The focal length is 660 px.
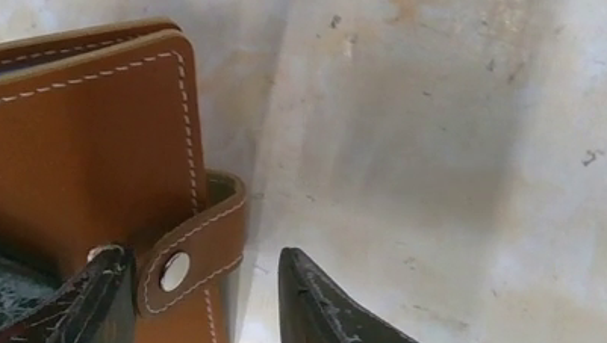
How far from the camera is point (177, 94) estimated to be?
0.425 feet

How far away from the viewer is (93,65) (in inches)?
4.62

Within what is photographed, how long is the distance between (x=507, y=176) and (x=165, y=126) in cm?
7.3

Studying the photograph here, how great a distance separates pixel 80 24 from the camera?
180mm

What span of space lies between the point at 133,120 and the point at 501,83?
76 millimetres

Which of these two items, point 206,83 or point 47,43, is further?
point 206,83

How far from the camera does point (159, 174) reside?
0.137 meters

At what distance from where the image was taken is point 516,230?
0.148 m

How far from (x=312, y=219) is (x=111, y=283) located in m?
0.065

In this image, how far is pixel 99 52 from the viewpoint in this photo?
0.398 ft

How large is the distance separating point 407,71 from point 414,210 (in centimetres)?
3.2

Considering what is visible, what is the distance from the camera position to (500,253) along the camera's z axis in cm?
15.0

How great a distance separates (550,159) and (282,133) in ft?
0.198

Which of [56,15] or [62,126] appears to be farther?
[56,15]

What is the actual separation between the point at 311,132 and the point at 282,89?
0.50 inches

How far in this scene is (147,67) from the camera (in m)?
0.123

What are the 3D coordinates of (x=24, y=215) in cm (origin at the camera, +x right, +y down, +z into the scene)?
(-5.6, 0.9, 12.6)

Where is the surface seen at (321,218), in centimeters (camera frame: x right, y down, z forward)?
(0.4, 1.2, 16.5)

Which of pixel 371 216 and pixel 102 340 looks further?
pixel 371 216

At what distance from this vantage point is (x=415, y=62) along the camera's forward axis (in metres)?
0.148

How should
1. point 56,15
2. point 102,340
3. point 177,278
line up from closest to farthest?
1. point 102,340
2. point 177,278
3. point 56,15

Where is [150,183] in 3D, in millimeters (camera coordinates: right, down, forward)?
(-33, 3, 137)

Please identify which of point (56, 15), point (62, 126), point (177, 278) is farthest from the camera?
point (56, 15)
